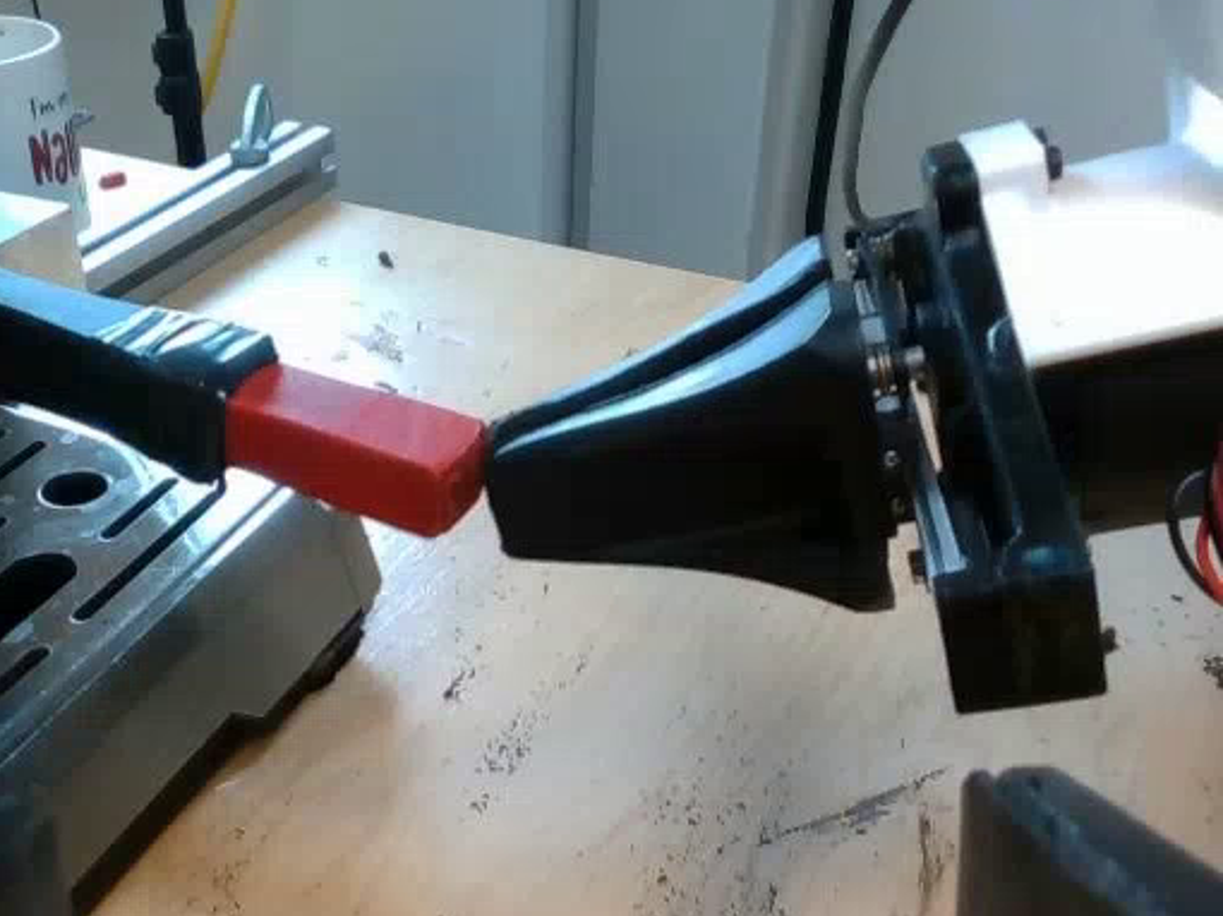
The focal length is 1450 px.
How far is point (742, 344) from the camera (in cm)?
25.8
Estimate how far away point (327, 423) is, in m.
0.267
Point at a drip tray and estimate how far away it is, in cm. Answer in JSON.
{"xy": [41, 615], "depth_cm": 37.3}
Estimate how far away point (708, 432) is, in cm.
24.4
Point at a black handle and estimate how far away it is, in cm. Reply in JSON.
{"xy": [145, 375], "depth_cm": 27.6}
